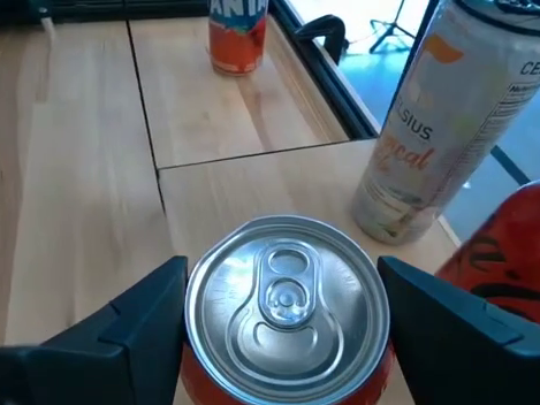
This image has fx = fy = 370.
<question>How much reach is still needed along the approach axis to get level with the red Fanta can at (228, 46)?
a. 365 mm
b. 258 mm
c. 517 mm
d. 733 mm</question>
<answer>a.</answer>
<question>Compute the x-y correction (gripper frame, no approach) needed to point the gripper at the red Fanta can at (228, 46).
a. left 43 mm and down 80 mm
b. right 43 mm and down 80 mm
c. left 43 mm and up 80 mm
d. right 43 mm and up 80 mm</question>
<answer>c.</answer>
